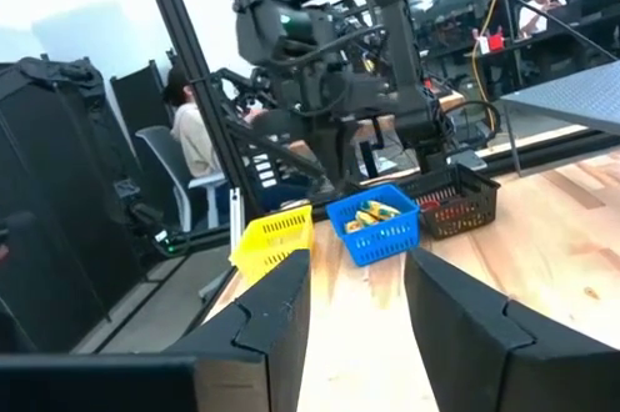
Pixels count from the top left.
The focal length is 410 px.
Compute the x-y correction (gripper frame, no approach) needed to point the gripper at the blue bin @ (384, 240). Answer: Right: 6.3cm; down: 18.3cm
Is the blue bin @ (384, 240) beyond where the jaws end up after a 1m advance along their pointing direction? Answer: No
